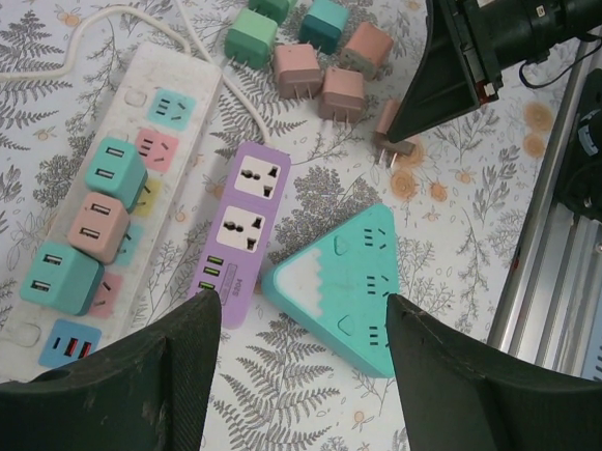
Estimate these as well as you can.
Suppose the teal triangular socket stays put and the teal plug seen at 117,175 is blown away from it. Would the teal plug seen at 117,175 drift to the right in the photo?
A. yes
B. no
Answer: B. no
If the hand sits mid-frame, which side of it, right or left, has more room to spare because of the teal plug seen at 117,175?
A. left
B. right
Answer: B. right
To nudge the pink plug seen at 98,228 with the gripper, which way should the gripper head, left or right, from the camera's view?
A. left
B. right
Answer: A. left
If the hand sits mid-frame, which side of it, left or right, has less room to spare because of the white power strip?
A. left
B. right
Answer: A. left
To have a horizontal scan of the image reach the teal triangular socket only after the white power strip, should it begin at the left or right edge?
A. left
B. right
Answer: A. left
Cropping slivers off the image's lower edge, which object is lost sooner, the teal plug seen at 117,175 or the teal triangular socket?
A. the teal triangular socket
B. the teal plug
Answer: A. the teal triangular socket
